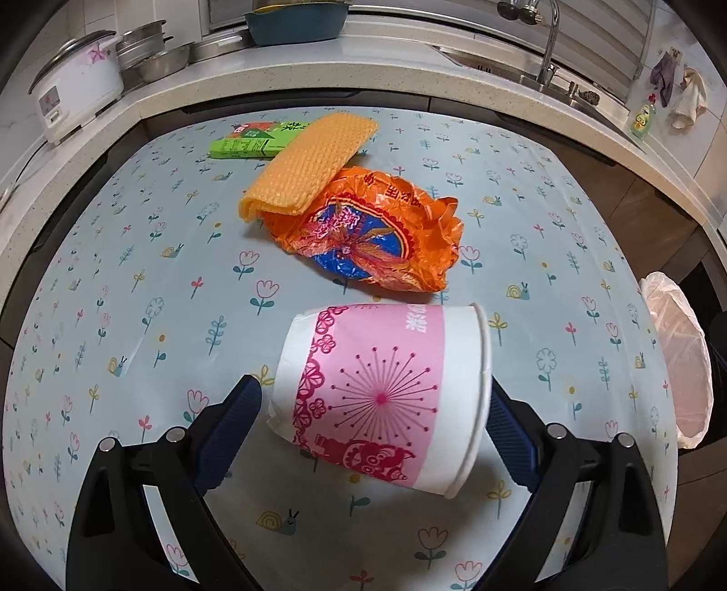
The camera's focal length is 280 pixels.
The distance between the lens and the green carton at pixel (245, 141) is 0.24 metres.
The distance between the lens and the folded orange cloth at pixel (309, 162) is 0.17 metres.
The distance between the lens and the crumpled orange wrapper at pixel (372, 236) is 0.17 metres.
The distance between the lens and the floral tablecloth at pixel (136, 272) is 0.17 metres.
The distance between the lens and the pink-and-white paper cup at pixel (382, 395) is 0.10 metres.
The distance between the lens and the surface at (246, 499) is 0.10 metres.
